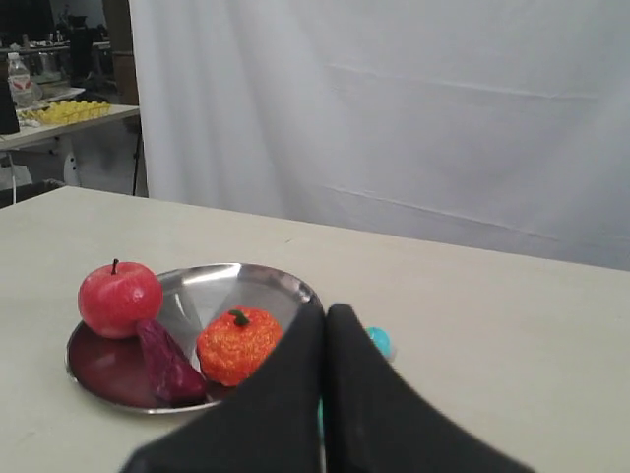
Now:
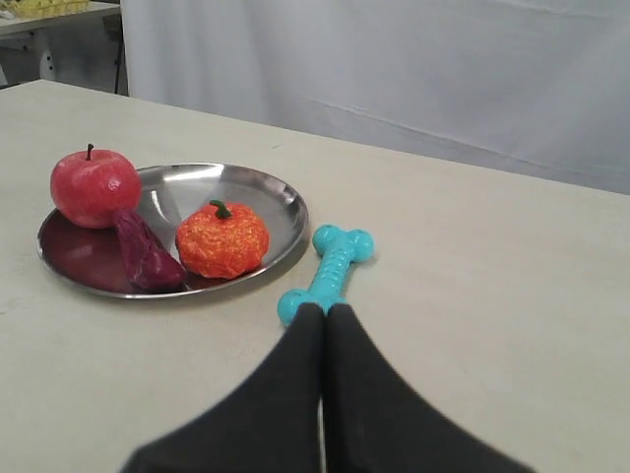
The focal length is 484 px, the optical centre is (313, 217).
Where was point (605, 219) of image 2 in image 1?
[619, 300]
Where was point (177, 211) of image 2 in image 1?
[197, 315]
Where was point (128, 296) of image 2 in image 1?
[152, 411]
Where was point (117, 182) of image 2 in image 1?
[141, 294]
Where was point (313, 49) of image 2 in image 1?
[320, 140]
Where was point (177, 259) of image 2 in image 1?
[198, 369]
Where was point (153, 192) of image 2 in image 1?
[174, 295]
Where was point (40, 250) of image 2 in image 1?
[68, 365]
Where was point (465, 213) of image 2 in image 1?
[478, 301]
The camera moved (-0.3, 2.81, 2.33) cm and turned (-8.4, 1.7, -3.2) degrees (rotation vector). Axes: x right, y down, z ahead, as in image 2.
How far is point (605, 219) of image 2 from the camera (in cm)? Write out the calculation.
Match in image 1: (619, 300)
Lens distortion: small
With the camera's turn undone = (619, 300) rotated by (8.4, -1.7, 3.2) degrees = (592, 243)
Shift in y = 243 - 219 = 24 px
Pixels from centre = 243 - 217 = 26 px
Depth = (focal length * move down - pixels from centre * move ahead) / shift = (484 * 2.81 - 26 * 2.33) / 24 = (1360.04 - 60.58) / 24 = 1299.46 / 24 = 54.1 cm
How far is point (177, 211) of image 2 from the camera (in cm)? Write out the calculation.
Match in image 1: (197, 315)
Lens distortion: small
With the camera's turn undone = (197, 315) rotated by (8.4, -1.7, 3.2) degrees = (181, 236)
Shift in y = 236 - 211 = 25 px
Pixels from centre = 236 - 217 = 19 px
Depth = (focal length * move down - pixels from centre * move ahead) / shift = (484 * 2.81 - 19 * 2.33) / 25 = (1360.04 - 44.27) / 25 = 1315.77 / 25 = 52.6 cm
